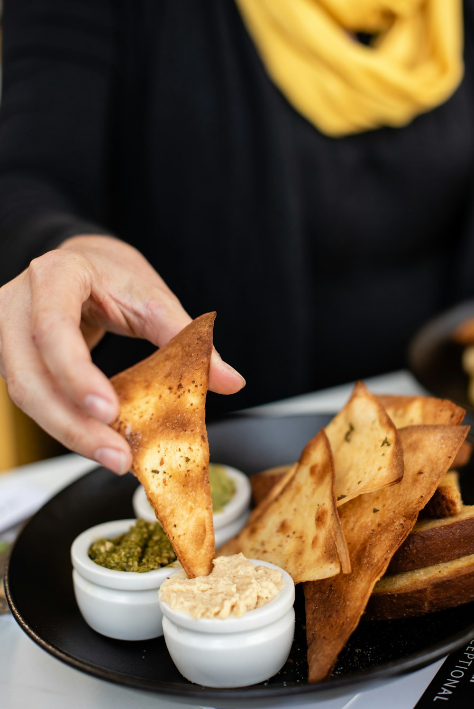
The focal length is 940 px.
Between the small white dipping bowl seen at (233, 641) and the green pesto dip seen at (134, 549), what's closest to the camera? Answer: the small white dipping bowl
From where this photo was taken, how far away is the hummus dip seen at (222, 589)? Round it. Answer: 44 cm
Not the pixel distance, the real one: how far is the small white dipping bowl seen at (233, 641) from the green pesto dip seen at (134, 549)? Round it. Answer: 9 cm
Can you tell how far the spot at pixel (146, 599) is from the camera? Round it. Answer: 48 cm
Along the viewing direction, how far away is the crispy flatbread chip seen at (173, 438)? Round it. Answer: 47 cm
Can you estimate how far the crispy flatbread chip seen at (173, 438) is from the hummus dip seen at (222, 589)? Round it. Answer: 8 cm
Where along the depth axis is the spot at pixel (168, 402), counting from the camera? Round it. Answer: 47 cm
